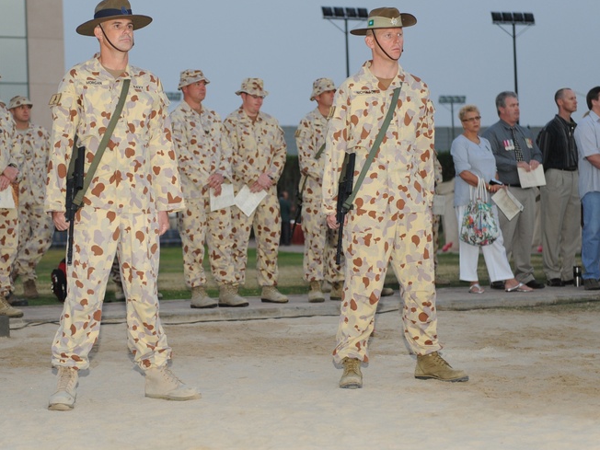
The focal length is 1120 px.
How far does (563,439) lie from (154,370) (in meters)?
2.35

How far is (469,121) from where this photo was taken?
1201 centimetres

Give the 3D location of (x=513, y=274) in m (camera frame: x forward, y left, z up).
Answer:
(12.81, -2.40, -0.56)

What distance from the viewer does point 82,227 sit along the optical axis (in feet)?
20.0

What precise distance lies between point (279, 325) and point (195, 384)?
3.06 meters

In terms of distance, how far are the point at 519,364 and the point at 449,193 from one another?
15.7 meters

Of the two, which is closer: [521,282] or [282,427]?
[282,427]

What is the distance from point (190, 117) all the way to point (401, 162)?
183 inches

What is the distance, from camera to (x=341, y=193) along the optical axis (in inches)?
265

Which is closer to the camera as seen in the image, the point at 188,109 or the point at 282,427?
the point at 282,427

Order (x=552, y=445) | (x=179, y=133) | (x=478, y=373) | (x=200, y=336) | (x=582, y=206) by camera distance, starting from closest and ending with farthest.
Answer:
1. (x=552, y=445)
2. (x=478, y=373)
3. (x=200, y=336)
4. (x=179, y=133)
5. (x=582, y=206)

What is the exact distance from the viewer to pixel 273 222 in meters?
11.5

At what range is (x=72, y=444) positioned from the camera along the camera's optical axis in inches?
205

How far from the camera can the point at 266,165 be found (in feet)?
37.3

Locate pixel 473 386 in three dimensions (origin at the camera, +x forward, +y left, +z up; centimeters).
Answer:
(672, -102, -96)

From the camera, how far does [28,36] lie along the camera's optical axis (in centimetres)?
4428

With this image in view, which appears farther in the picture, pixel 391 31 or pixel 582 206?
pixel 582 206

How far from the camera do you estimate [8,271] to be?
10.4 metres

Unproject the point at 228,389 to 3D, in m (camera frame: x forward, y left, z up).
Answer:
(6.68, 0.43, -0.98)

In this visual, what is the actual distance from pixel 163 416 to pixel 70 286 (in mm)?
905

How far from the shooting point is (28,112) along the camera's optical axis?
1223 cm

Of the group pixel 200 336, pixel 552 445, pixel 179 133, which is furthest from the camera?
pixel 179 133

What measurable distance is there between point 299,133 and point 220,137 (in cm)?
93
